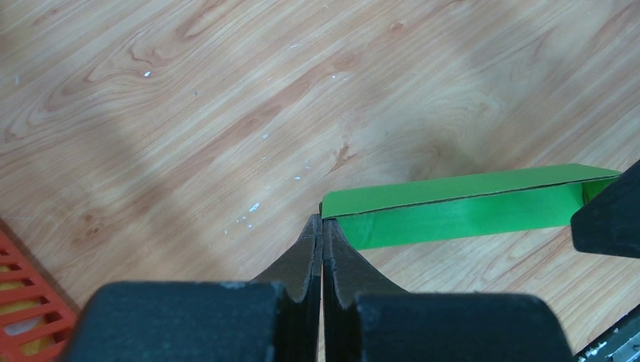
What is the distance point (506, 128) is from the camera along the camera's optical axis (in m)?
0.239

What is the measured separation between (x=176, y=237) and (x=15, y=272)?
9.8 centimetres

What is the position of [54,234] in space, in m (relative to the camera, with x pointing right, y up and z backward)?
(-0.202, -0.037, -0.240)

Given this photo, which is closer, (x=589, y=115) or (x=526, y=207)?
(x=526, y=207)

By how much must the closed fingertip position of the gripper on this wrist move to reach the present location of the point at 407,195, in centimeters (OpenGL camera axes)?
(3.7, 1.2, 0.8)

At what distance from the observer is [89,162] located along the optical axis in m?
0.247

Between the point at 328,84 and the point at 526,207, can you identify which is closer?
the point at 526,207

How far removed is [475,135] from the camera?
0.239m

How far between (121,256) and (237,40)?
18.6 cm

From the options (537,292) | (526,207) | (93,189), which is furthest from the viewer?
(93,189)

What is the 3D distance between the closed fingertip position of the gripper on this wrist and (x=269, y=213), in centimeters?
9.6

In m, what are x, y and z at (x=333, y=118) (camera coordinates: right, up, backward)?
(0.006, 0.050, -0.245)

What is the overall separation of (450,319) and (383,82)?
0.774 feet

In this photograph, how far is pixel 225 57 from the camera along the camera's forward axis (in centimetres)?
25.4

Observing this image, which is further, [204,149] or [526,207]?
[204,149]

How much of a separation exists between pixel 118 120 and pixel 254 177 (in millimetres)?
117

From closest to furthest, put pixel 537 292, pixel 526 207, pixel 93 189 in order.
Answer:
pixel 526 207 < pixel 537 292 < pixel 93 189

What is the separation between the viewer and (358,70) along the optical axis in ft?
0.816

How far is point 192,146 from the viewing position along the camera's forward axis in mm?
246

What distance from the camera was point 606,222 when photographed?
0.100 metres

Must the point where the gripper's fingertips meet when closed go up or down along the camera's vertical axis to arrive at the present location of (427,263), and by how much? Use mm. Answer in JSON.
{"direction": "down", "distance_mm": 38}

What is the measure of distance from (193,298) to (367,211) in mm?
106

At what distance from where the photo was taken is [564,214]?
0.144m

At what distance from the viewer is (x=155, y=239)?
0.238m

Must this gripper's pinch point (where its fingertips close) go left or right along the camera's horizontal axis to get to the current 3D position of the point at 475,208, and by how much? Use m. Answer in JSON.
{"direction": "right", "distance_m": 0.067}

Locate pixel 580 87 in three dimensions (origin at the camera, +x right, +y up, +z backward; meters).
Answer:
(0.190, 0.072, -0.241)
